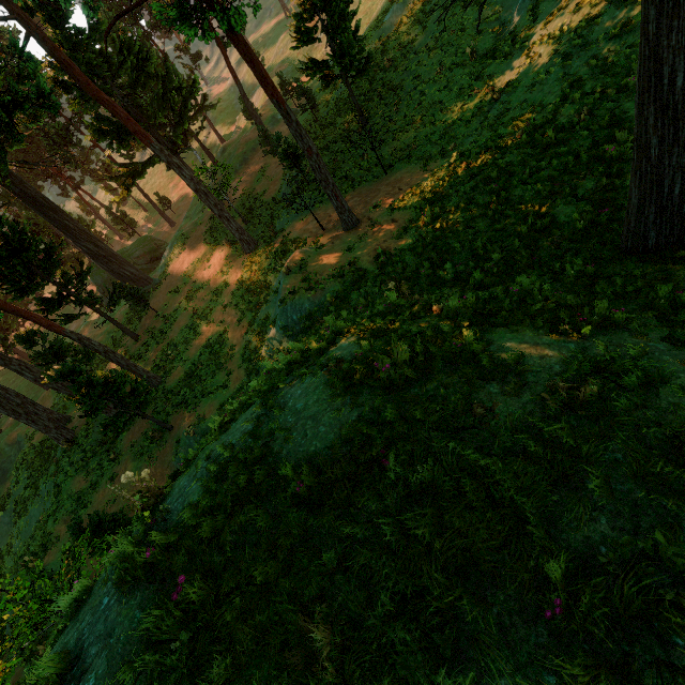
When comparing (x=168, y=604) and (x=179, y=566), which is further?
(x=179, y=566)

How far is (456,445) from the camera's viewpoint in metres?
3.29

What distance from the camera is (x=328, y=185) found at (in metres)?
15.5

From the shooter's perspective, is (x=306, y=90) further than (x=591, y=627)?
Yes

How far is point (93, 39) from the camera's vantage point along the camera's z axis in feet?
79.8

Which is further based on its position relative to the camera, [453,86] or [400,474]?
[453,86]

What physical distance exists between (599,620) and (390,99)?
26352 millimetres

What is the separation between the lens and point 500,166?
11484mm

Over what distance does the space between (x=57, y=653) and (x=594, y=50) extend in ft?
60.3

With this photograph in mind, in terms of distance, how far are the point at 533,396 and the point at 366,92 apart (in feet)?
88.2

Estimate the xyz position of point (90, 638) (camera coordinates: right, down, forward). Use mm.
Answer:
(-2809, 3298, 3816)

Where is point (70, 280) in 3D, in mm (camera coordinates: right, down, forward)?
(-19585, -4425, 24625)

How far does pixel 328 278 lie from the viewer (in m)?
14.8

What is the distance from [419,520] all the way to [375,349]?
2976 mm

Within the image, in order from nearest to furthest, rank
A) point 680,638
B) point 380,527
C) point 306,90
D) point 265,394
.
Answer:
1. point 680,638
2. point 380,527
3. point 265,394
4. point 306,90

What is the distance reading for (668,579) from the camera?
2.11 meters

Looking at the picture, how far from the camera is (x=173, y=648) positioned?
9.64ft

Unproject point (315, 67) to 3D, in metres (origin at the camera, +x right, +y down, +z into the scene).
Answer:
(-1.56, -15.73, 19.62)

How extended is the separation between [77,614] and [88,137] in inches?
1229

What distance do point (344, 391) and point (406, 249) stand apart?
29.9 ft

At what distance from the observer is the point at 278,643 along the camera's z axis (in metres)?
2.71

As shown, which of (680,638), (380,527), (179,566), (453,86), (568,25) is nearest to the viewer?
(680,638)

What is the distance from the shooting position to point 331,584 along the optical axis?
2.87 metres
